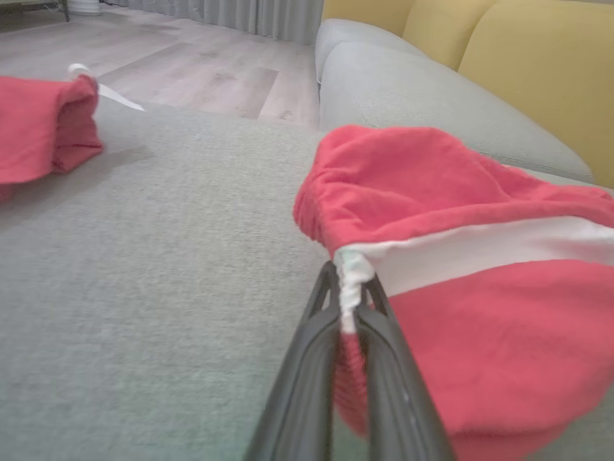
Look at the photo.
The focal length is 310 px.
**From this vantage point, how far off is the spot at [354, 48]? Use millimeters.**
Approximately 1198 millimeters.

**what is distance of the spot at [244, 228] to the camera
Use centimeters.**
Approximately 20.2 centimeters.

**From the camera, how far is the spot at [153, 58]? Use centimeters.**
Approximately 187.5 centimeters.

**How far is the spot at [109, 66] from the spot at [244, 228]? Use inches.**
Approximately 74.3 inches.

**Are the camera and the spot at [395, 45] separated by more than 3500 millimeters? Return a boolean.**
False

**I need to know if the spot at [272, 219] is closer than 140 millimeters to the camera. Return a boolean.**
False

